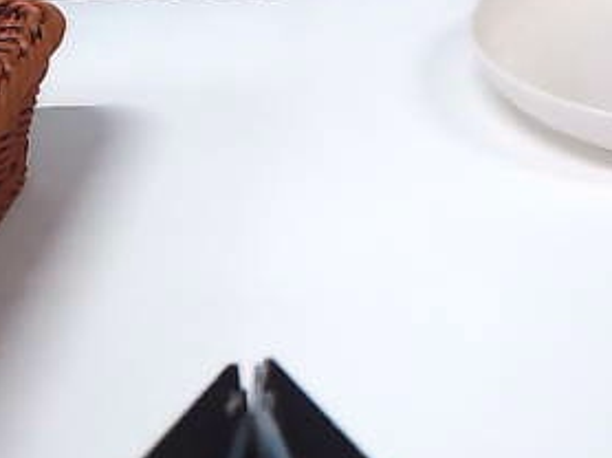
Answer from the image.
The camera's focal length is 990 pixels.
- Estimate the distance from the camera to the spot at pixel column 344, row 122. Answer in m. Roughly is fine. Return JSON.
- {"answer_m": 0.44}
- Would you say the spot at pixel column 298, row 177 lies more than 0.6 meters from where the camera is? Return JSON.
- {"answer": false}
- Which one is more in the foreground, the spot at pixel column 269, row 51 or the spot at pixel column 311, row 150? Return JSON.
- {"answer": "spot at pixel column 311, row 150"}
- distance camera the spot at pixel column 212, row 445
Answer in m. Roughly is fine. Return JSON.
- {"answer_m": 0.10}
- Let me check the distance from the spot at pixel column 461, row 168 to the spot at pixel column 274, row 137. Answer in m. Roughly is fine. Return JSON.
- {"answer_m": 0.09}
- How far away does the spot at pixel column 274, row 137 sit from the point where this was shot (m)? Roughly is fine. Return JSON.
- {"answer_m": 0.44}
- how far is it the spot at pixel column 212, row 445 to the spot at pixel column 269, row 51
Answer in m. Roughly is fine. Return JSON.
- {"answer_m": 0.43}
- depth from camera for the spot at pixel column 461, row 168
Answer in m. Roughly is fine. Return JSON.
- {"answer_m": 0.39}
